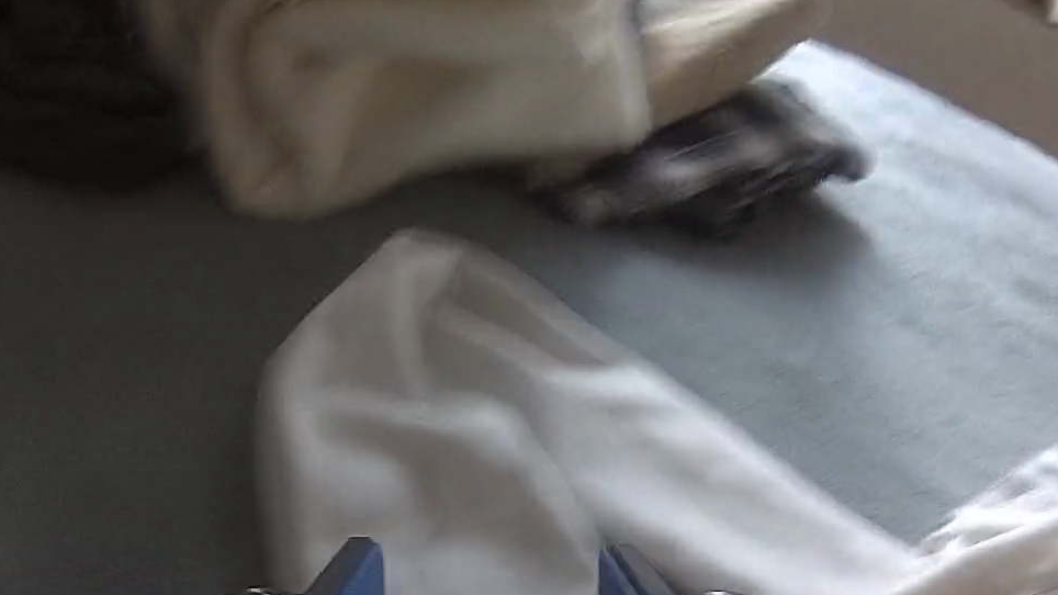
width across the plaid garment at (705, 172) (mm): 72
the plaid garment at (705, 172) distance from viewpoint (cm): 42.5
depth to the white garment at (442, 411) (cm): 26.6
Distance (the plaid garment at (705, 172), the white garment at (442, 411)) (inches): 9.4
